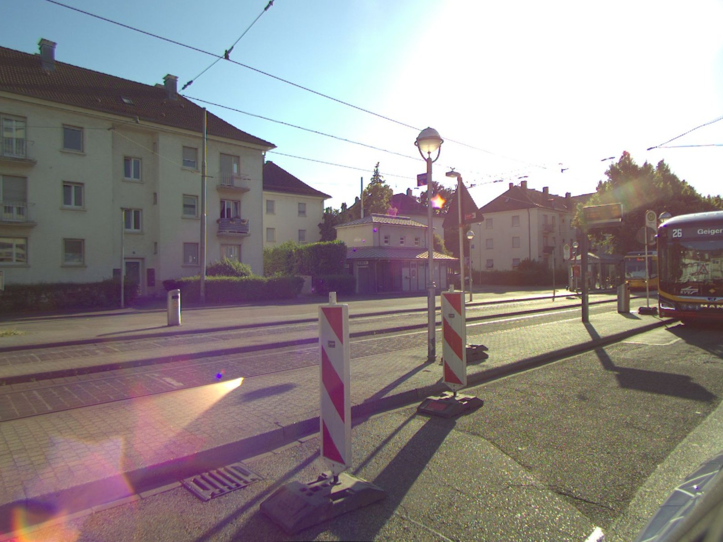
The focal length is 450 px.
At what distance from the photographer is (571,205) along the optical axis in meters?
72.9

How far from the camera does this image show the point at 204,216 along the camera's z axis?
23146 millimetres

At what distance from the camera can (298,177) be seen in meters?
51.8

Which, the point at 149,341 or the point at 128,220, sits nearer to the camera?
the point at 149,341

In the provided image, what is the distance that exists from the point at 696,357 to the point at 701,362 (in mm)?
404

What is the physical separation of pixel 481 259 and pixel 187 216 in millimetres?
50041

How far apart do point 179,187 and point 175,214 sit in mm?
1607

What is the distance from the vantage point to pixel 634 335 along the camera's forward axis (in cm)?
1112

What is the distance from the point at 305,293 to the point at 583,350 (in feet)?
74.4

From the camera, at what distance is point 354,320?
49.1 feet

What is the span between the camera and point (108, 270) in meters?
23.7

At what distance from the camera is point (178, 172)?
87.1 ft

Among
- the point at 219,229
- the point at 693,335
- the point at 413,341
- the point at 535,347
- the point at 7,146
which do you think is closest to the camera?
the point at 535,347

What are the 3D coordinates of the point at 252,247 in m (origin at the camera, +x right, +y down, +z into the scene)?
(-7.46, -1.54, 30.23)

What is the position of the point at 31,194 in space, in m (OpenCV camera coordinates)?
(-16.41, -3.67, 21.17)

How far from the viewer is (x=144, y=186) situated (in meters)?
25.6

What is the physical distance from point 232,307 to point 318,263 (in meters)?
11.4

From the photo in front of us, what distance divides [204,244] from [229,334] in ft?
42.0

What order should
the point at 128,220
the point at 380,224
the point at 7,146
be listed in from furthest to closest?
the point at 380,224, the point at 128,220, the point at 7,146

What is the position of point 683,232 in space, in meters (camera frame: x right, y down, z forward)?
(9.05, -1.05, 13.34)

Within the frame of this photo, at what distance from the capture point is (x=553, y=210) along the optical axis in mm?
65057

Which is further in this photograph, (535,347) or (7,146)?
(7,146)

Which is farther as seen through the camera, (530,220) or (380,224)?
(530,220)
